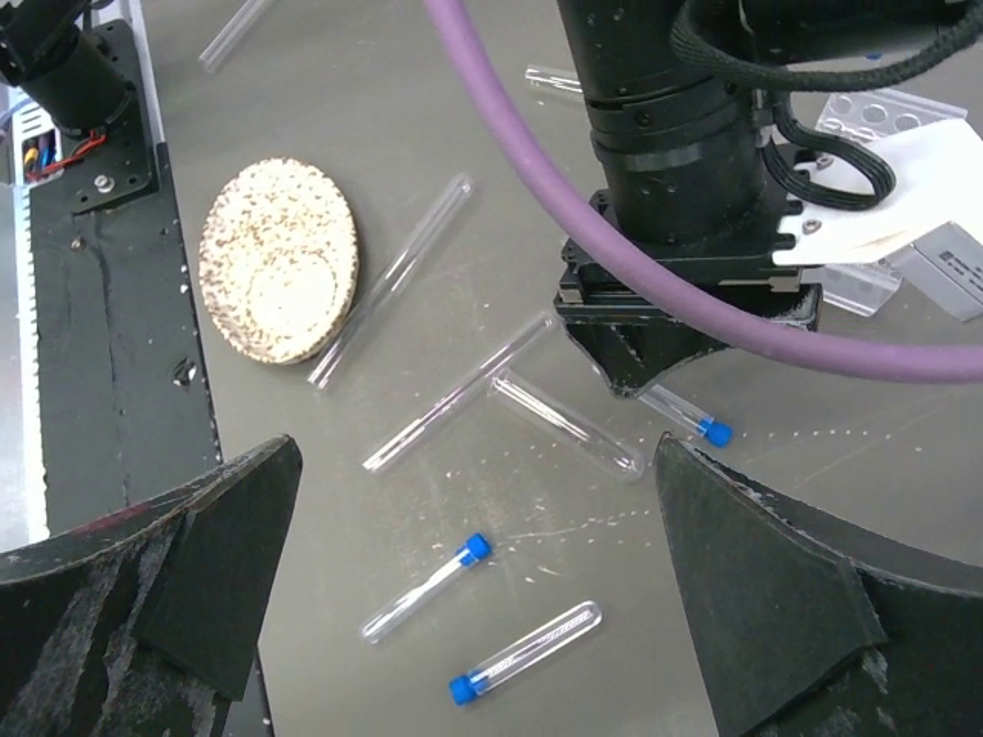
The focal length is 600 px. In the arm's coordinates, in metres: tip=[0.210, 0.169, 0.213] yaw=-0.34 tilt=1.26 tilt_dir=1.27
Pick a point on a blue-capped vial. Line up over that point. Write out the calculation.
Blue-capped vial: pixel (476, 548)
Spot straight below the gripper: (520, 544)
Gap right in the image ~ -0.023 m
Gap up in the image ~ -0.003 m
Image right, in the arm's axes = (cos(yaw), sin(yaw)) = (cos(-0.34), sin(-0.34)) = (0.943, -0.333)
Image up, in the arm's axes = (-sin(yaw), cos(yaw)) = (0.333, 0.943)
Move = gap right * image right + gap up * image up = -0.023 * (0.943, -0.333) + (-0.003) * (0.333, 0.943) = (-0.023, 0.005) m
New position = tip + move = (0.210, 0.169) + (-0.023, 0.005) = (0.187, 0.174) m
Length of the move = sqrt((-0.023)**2 + 0.005**2) = 0.024 m
Lined up already (within 0.02 m)? 0.024 >= 0.02, so no
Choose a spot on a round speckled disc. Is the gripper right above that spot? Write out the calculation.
Round speckled disc: pixel (278, 272)
Spot straight below the gripper: (520, 544)
Gap right in the image ~ -0.166 m
Gap up in the image ~ 0.183 m
Image right, in the arm's axes = (cos(yaw), sin(yaw)) = (cos(-0.34), sin(-0.34)) = (0.943, -0.333)
Image up, in the arm's axes = (-sin(yaw), cos(yaw)) = (0.333, 0.943)
Move = gap right * image right + gap up * image up = -0.166 * (0.943, -0.333) + 0.183 * (0.333, 0.943) = (-0.096, 0.228) m
New position = tip + move = (0.210, 0.169) + (-0.096, 0.228) = (0.114, 0.397) m
Length of the move = sqrt((-0.096)**2 + 0.228**2) = 0.247 m
Lined up (within 0.02 m)? 0.247 >= 0.02, so no
